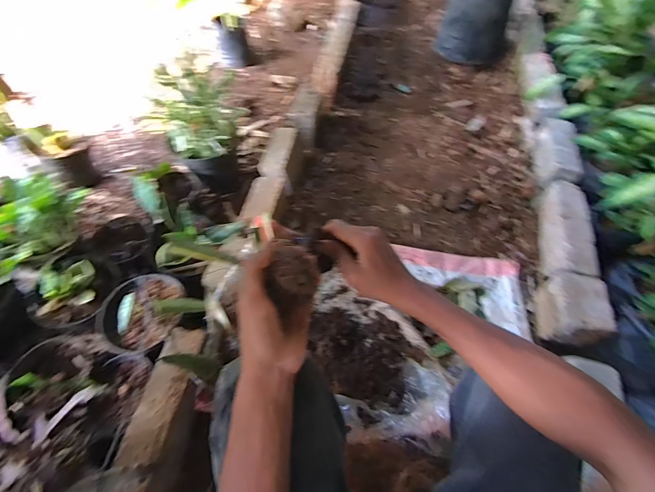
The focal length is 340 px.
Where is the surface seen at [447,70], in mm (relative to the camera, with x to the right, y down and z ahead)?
(552, -807, 1571)

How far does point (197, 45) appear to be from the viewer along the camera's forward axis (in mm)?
1568

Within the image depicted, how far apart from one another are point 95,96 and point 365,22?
141.7 centimetres

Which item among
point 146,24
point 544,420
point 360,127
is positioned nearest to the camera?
point 544,420

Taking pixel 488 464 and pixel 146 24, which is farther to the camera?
pixel 146 24

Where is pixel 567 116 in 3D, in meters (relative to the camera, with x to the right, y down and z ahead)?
(0.785, -0.422, 1.117)

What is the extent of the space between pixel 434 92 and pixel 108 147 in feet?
4.38

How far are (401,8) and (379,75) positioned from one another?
641mm

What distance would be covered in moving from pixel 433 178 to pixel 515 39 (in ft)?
3.10

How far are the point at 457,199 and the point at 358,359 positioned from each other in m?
0.65

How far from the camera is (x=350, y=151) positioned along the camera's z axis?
1.28 m

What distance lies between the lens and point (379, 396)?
0.76 m

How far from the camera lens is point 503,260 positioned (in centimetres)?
100.1

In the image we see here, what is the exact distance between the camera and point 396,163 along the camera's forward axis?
126.4 cm

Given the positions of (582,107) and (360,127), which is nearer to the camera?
(582,107)

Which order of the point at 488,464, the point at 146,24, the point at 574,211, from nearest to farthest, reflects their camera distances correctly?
the point at 488,464 < the point at 574,211 < the point at 146,24

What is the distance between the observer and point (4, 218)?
76.3cm

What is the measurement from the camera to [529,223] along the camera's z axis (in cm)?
106.6

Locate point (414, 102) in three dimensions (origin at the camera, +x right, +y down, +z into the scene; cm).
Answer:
(36.6, -60.3, 143.1)

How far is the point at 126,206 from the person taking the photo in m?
1.12

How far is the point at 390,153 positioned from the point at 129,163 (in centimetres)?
94.6

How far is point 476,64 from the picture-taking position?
1.66 m

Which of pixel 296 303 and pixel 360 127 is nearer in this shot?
pixel 296 303
